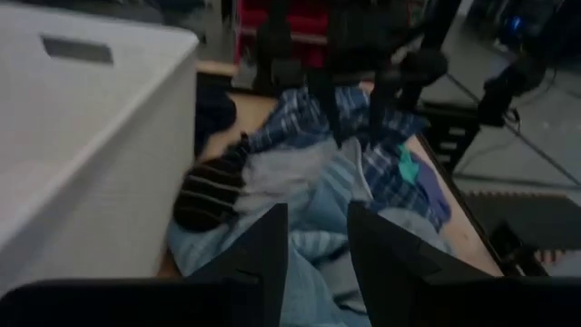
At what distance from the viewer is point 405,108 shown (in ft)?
2.477

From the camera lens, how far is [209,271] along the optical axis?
0.201 feet

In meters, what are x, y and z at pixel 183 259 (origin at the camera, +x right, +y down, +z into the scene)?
(-0.114, 0.097, 0.307)

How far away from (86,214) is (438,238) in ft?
1.075

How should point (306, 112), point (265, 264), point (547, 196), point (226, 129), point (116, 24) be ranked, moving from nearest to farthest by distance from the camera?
point (265, 264) → point (116, 24) → point (306, 112) → point (226, 129) → point (547, 196)

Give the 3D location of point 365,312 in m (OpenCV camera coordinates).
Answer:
(0.058, 0.117, 0.233)

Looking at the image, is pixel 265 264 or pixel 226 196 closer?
pixel 265 264

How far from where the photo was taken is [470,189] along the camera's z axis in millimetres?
1986

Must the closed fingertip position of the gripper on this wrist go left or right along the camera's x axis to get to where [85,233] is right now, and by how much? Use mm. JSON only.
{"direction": "left", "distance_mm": 126}

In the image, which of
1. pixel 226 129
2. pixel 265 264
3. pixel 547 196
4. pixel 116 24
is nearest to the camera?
pixel 265 264

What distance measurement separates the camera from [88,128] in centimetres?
39.1

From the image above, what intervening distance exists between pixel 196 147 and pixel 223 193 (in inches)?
7.18

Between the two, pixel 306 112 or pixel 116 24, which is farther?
pixel 306 112

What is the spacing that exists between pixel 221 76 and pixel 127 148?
0.594 m

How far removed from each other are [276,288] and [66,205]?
4.79 inches

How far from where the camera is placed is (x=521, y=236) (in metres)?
0.387

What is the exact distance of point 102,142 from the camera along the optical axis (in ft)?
0.522

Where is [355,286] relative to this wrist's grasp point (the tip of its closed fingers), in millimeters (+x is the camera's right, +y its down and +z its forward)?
(43, 82, 136)

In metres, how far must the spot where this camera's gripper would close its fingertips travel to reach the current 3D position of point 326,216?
0.179

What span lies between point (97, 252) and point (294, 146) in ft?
0.832

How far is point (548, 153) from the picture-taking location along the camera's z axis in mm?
2569

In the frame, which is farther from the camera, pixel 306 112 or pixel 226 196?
pixel 306 112

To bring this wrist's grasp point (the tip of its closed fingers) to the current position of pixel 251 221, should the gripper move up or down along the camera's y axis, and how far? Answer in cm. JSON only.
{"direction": "down", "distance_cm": 3.8}

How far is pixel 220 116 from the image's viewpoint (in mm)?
577

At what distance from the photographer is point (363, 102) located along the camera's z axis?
423 millimetres

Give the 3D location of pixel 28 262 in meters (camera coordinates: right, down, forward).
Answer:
(-0.110, 0.040, 0.121)

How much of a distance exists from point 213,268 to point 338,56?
28.6 centimetres
